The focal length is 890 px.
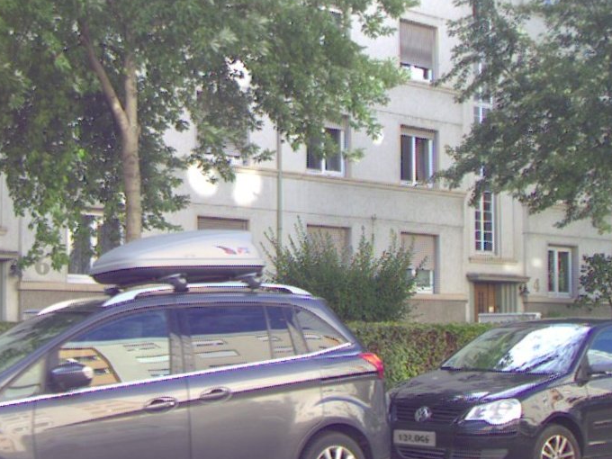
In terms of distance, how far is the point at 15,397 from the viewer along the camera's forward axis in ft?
16.5

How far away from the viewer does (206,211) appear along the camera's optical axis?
22122 mm

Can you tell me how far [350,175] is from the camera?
83.3ft

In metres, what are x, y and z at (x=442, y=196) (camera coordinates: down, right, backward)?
(-0.91, 3.90, -28.03)

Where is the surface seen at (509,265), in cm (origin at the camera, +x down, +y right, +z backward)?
(115, 628, -3023)

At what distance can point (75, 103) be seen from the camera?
12376 mm

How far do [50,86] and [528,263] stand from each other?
21993 millimetres

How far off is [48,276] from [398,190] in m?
11.5

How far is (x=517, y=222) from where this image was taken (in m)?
30.5

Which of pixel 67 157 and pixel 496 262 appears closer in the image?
pixel 67 157

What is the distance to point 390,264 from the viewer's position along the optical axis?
62.9 feet

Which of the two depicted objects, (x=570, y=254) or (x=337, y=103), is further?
(x=570, y=254)

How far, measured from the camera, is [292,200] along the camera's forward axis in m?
24.0

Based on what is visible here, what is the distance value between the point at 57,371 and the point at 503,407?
421cm

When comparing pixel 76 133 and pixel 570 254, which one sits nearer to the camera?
pixel 76 133

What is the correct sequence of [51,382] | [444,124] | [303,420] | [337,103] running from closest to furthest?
[51,382]
[303,420]
[337,103]
[444,124]

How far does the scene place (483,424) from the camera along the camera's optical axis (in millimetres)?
7575

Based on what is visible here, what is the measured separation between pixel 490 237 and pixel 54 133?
63.1 feet

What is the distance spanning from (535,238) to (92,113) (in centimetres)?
2093

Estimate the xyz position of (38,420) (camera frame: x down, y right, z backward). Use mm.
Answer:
(1079, -1566, -4983)

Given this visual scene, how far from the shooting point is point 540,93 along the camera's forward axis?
1685cm

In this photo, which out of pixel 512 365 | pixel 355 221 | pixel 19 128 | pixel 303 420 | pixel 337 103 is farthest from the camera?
pixel 355 221

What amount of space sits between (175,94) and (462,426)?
234 inches
